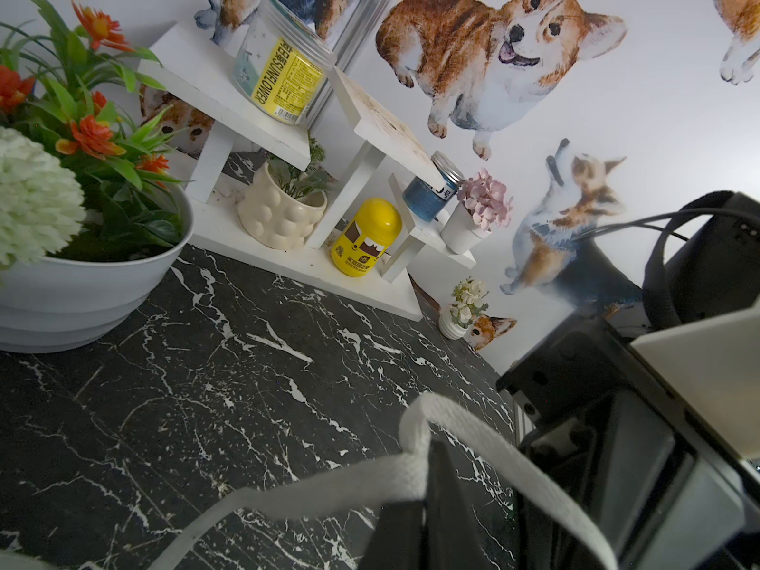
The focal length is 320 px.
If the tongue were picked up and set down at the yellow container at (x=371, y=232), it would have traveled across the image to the left.
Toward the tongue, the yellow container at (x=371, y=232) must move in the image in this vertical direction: up.
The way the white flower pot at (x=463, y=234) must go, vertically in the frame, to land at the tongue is up.
